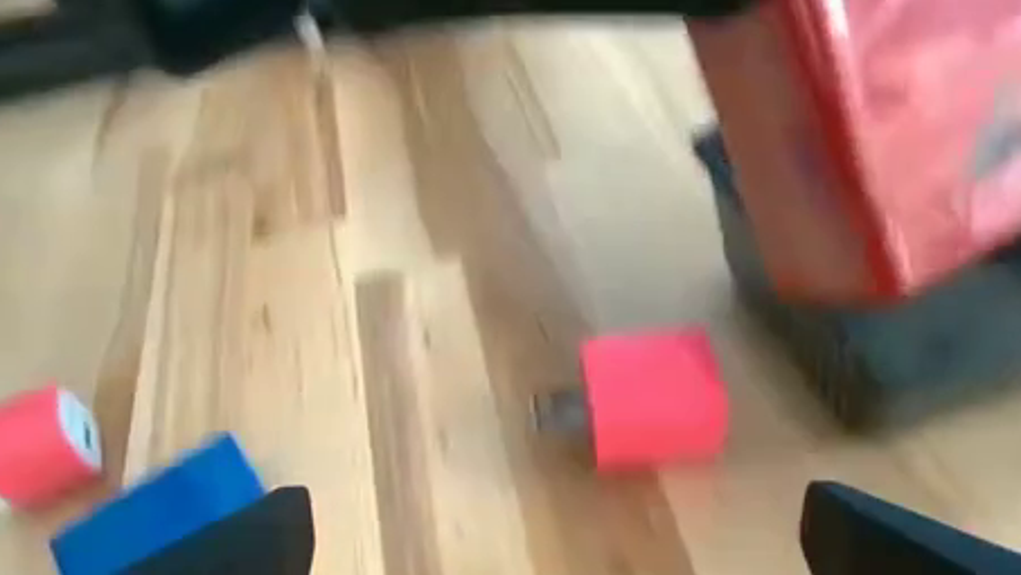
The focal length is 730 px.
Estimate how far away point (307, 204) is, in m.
0.334
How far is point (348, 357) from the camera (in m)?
0.275
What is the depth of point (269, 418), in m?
0.263
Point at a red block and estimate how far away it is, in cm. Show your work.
Location: (657, 395)
Edges: (589, 406), (725, 388)
Span in the image = sqrt((725 - 589)^2 + (406 - 388)^2) = 137 px
True span ≈ 3.9 cm
Distance = focal length * true span / span in the image = 730 * 3.9 / 137 = 20.8 cm
